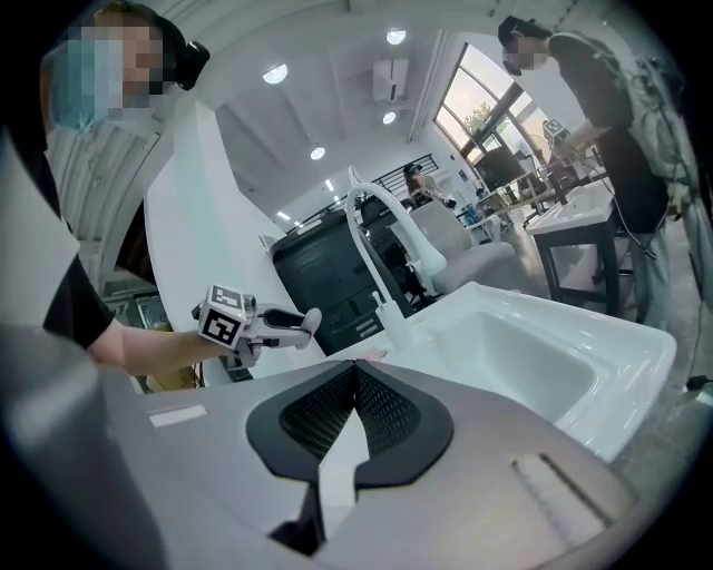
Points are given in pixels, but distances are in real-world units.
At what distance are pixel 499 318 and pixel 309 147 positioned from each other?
6403 millimetres

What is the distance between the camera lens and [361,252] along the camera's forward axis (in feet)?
1.258

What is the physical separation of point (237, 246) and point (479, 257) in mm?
1120

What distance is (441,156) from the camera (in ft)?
15.186

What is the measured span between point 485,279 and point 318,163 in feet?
19.966

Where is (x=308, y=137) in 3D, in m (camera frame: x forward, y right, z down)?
(4.269, -1.552, -4.470)

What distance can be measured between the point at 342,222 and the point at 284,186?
5.564 meters

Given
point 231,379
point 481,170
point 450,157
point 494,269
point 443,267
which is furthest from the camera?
point 450,157

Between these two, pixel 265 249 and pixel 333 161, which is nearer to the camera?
pixel 265 249

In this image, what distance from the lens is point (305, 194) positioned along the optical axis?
205.67 inches

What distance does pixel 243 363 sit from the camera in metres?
0.265

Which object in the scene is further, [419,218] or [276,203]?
[276,203]

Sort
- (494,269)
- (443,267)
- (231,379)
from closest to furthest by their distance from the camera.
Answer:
1. (443,267)
2. (494,269)
3. (231,379)

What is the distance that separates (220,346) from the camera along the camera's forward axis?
0.764ft

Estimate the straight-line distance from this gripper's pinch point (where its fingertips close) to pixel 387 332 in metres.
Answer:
0.318

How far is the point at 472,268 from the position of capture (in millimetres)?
720

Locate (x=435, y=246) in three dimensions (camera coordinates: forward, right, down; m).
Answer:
(1.093, 0.538, -0.225)

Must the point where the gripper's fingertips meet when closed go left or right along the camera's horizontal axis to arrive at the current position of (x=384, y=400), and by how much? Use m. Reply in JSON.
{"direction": "right", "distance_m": 0.021}

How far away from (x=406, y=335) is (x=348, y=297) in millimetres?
477

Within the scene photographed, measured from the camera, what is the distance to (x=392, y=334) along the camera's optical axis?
0.392 m

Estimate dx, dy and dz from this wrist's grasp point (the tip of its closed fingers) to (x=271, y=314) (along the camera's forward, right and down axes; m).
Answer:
(0.211, -0.168, 0.020)

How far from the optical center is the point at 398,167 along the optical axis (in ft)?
17.148

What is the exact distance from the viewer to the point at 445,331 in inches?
14.00

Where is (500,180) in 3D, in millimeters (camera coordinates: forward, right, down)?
(1540, 1793, -1228)

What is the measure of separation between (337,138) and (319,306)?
6.270 m

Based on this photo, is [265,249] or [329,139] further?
[329,139]

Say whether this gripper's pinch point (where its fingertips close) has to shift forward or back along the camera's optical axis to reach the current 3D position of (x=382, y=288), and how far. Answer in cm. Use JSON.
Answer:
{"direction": "forward", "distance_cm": 28.4}
